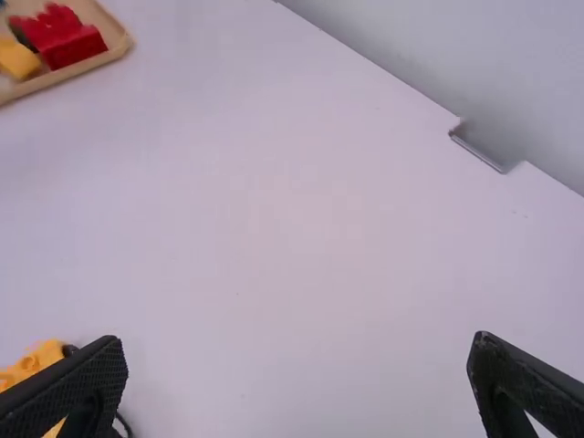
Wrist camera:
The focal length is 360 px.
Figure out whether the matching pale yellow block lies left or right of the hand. Left
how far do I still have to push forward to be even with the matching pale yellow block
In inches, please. 13 inches
